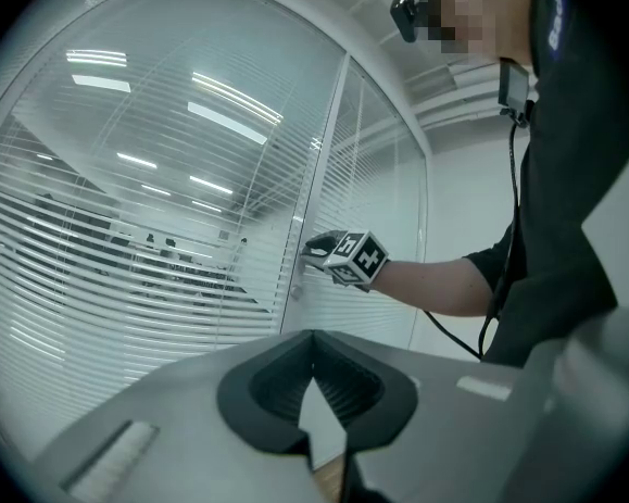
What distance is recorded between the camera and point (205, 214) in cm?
30.4

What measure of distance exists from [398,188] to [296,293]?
0.783 meters

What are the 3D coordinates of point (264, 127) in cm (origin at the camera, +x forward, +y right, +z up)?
(37.1, -13.5, 33.4)

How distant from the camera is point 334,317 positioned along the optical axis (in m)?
0.497

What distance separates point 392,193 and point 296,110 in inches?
23.15

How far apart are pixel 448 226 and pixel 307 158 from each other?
122.9 centimetres

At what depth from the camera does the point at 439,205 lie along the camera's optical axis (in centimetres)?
114.3

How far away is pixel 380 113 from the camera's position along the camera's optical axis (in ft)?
2.503

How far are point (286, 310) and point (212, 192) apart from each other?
1.063 feet

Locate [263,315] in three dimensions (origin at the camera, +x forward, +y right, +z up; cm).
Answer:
(37.8, -12.5, -15.7)

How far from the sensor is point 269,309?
0.386 m

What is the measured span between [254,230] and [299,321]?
0.850ft

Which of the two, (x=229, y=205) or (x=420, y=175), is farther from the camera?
(x=420, y=175)

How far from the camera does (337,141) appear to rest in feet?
1.712

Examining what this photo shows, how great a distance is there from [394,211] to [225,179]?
2.451 feet

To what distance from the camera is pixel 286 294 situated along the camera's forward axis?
0.403 meters

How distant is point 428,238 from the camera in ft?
3.415

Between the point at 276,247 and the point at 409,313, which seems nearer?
the point at 276,247

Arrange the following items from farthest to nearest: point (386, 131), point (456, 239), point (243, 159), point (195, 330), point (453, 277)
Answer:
1. point (456, 239)
2. point (386, 131)
3. point (243, 159)
4. point (195, 330)
5. point (453, 277)

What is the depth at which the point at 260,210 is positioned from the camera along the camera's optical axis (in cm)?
37.9

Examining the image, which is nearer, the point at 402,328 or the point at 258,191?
the point at 258,191

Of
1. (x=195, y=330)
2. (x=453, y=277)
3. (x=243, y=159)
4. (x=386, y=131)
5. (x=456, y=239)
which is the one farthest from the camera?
(x=456, y=239)

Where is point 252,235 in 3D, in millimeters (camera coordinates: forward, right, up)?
(368, -144, 38)
